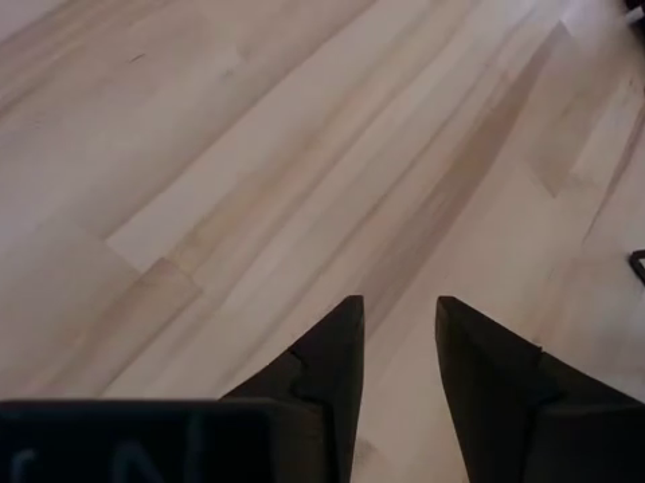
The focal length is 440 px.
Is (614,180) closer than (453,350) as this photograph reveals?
No

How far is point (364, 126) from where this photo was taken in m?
0.284

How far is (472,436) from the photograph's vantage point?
0.080 m

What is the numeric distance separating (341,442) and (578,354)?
0.348 meters

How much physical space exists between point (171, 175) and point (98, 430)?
8.28 inches

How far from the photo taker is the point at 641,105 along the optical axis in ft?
1.407

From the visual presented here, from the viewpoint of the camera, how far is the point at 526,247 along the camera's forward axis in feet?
1.083

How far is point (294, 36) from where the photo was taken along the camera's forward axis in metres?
0.272

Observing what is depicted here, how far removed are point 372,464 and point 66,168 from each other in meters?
0.226

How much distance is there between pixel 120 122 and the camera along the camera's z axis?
0.741 feet

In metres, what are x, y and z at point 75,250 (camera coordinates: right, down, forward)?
(-0.112, 0.004, 0.211)

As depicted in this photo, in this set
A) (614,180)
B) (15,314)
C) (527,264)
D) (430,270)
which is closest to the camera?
(15,314)

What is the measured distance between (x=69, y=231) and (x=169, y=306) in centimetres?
5.6

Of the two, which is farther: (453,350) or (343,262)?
(343,262)

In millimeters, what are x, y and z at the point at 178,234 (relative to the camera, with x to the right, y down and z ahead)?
(-72, -4, 229)

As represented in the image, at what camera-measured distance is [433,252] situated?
29.2 centimetres

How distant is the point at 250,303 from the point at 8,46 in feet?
0.531

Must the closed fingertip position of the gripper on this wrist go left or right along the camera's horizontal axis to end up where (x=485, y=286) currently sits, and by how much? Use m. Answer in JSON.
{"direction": "right", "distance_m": 0.098}

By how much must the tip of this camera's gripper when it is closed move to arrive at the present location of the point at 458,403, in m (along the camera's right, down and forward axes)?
(0.006, 0.013, -0.021)

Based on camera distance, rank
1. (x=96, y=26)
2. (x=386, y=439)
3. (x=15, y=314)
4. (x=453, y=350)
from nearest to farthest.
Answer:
(x=453, y=350) < (x=15, y=314) < (x=96, y=26) < (x=386, y=439)

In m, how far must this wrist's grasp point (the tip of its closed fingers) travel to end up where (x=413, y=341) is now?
0.178

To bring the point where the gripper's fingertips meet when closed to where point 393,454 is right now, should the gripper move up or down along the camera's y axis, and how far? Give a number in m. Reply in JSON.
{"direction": "down", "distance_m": 0.109}

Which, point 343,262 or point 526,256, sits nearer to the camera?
point 343,262

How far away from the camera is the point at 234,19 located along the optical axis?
0.258m

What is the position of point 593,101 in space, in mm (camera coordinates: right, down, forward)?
(261, -136, 394)

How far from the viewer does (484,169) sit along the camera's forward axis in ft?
1.059

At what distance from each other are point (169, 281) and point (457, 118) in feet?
0.753
